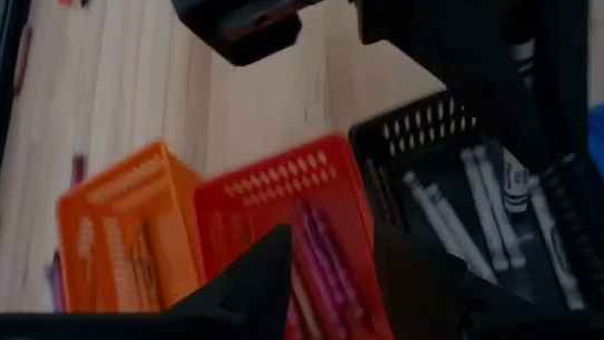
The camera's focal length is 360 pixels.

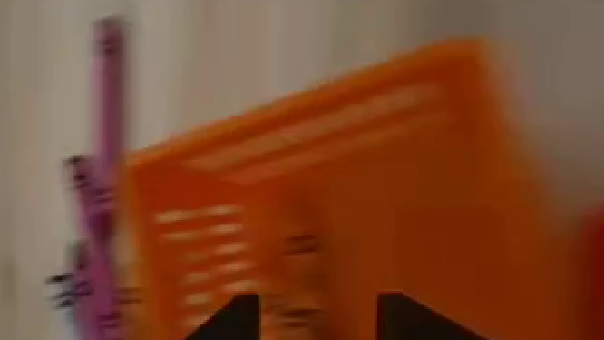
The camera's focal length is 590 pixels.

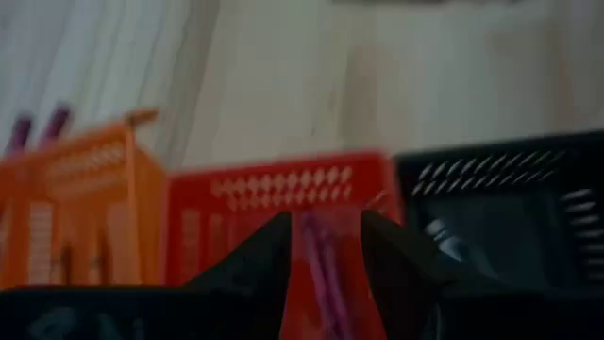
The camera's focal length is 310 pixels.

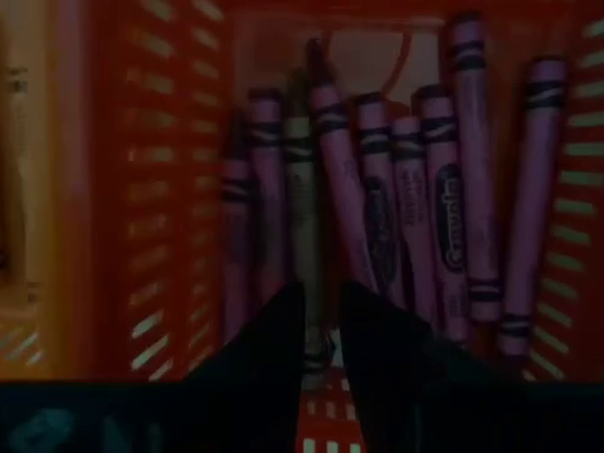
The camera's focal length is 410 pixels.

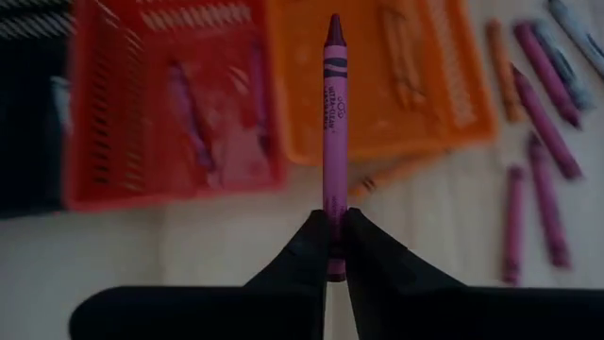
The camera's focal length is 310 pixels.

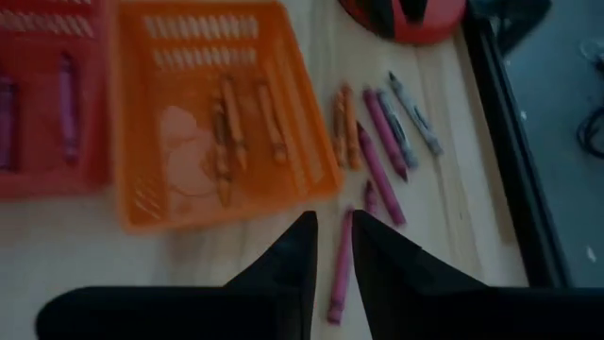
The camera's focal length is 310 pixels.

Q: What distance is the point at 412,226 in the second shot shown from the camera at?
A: Somewhere near 7.8 inches.
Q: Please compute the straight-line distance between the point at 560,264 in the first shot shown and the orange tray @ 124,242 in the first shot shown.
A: I'd say 12.8 inches.
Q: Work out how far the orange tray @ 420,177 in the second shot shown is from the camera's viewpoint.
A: The depth is 7.8 inches.
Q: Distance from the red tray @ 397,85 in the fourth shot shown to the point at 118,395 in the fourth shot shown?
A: The distance is about 4.2 inches.
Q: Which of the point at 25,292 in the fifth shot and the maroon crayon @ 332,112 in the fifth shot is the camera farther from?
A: Looks like the point at 25,292 in the fifth shot.
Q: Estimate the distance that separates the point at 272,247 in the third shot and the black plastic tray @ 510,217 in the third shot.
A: Roughly 6.5 inches in a straight line.
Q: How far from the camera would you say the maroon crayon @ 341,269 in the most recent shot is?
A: The camera is 8.0 inches from the maroon crayon @ 341,269 in the most recent shot.
